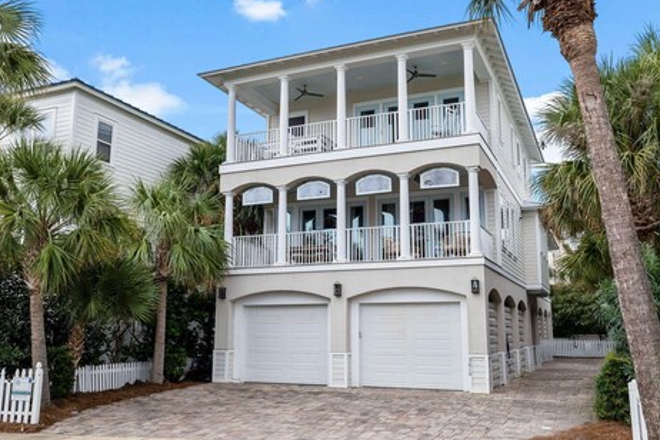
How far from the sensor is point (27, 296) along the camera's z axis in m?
14.4

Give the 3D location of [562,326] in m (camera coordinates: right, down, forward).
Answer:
(14.26, 6.54, 37.94)

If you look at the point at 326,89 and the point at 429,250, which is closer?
the point at 429,250

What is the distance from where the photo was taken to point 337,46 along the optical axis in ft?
60.1

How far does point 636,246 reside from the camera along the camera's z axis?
628cm

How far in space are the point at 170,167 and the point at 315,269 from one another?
8.68 metres

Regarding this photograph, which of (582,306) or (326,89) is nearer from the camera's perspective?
(326,89)

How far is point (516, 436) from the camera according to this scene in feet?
33.3

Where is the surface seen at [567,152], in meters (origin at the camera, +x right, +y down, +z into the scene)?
(4.93, -1.41, 12.81)

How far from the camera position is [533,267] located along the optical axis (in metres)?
26.3

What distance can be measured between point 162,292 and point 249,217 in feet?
15.9

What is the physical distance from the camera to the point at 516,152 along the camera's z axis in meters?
25.6

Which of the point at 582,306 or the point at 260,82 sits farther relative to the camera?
the point at 582,306

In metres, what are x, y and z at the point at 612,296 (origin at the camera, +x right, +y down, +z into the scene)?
(5.08, 1.38, 11.12)

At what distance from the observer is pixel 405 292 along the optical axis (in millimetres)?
17020

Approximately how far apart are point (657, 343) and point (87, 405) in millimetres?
11846

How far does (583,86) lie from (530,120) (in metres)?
19.9

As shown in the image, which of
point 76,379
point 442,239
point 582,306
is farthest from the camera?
point 582,306

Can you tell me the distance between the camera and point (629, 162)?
11054mm

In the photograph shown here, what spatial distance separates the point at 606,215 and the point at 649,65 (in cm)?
678

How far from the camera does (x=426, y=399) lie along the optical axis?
47.4ft

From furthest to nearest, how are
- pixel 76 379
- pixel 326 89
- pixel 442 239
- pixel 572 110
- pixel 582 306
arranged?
pixel 582 306, pixel 326 89, pixel 442 239, pixel 76 379, pixel 572 110

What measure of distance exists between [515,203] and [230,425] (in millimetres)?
15796
